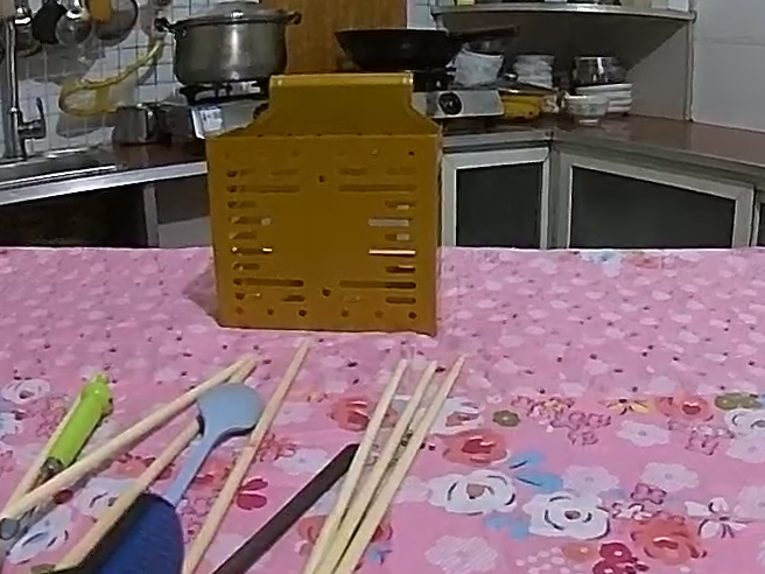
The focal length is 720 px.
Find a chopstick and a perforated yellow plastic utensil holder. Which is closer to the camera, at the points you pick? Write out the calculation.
Chopstick: at (236, 477), depth ≈ 29.2 cm
Perforated yellow plastic utensil holder: at (327, 188), depth ≈ 44.4 cm
Comparison: 29.2 < 44.4
Closer: chopstick
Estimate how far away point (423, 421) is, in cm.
35.1
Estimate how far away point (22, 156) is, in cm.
132.1
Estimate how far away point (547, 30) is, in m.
2.101
